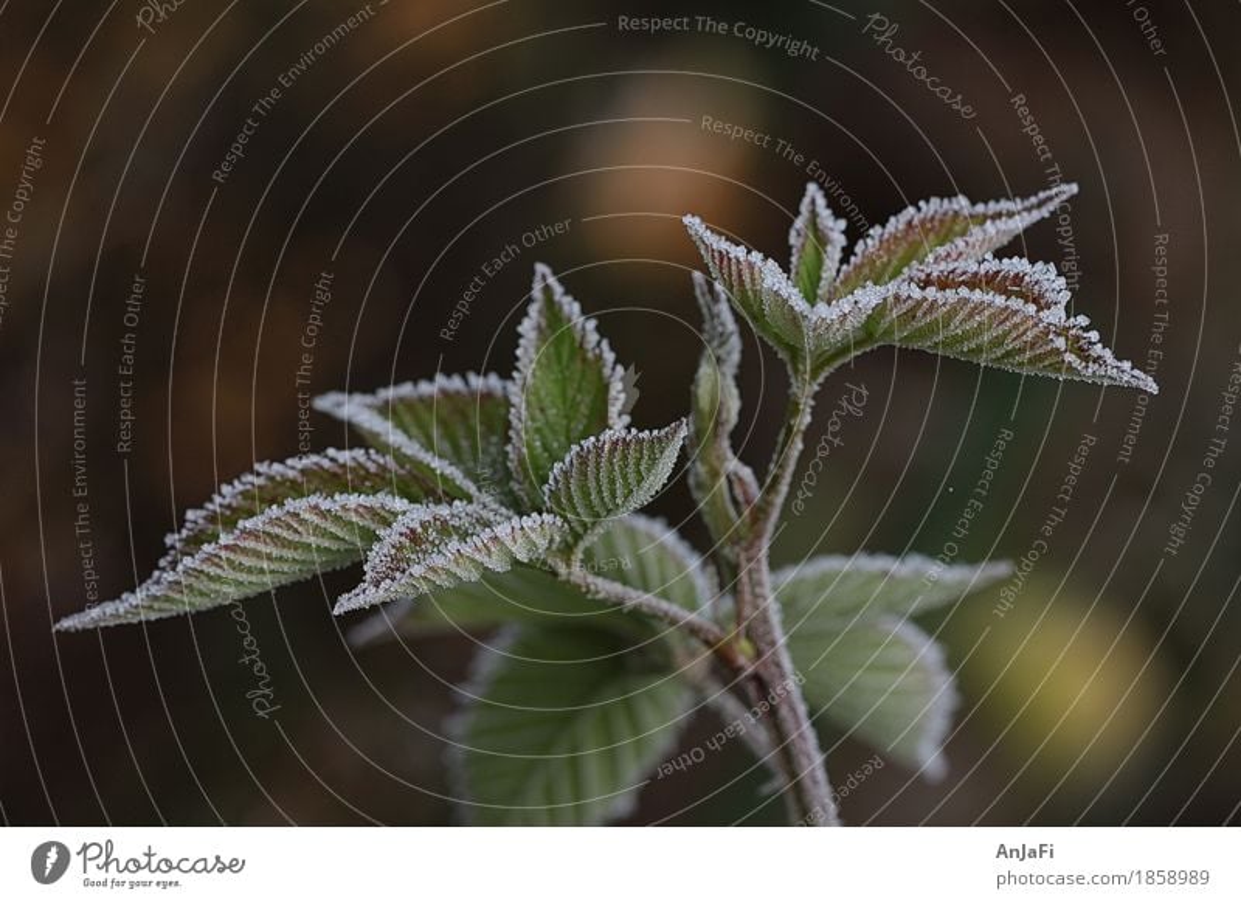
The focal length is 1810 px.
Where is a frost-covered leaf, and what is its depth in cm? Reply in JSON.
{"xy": [557, 598], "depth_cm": 22.6}
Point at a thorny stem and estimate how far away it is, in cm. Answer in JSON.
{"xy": [770, 624], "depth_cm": 18.9}
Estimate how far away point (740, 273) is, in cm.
17.5
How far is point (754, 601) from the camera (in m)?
0.188
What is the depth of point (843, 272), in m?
0.188
